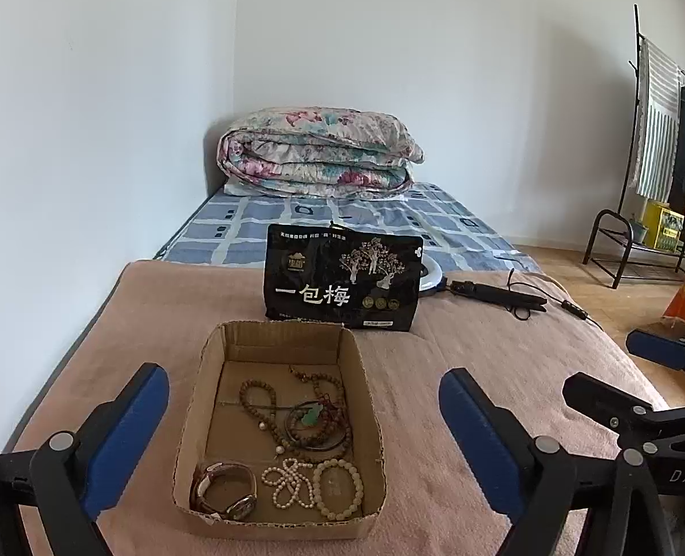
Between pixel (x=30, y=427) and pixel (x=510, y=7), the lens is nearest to pixel (x=30, y=427).
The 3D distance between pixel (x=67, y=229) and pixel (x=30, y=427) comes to 289 millimeters.
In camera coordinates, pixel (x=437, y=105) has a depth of 1606 millimeters.
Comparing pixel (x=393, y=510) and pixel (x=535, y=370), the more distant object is pixel (x=535, y=370).
